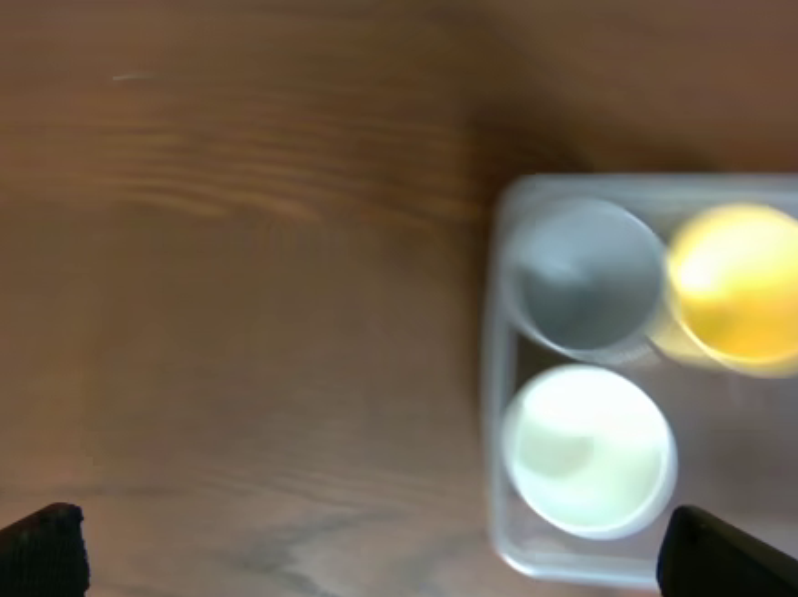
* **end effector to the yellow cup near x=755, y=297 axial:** 19.8 centimetres.
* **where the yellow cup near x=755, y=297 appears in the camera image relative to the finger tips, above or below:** Above.
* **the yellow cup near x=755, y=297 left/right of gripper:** Right.
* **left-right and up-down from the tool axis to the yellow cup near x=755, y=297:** 19.3 centimetres to the right, 4.2 centimetres down.
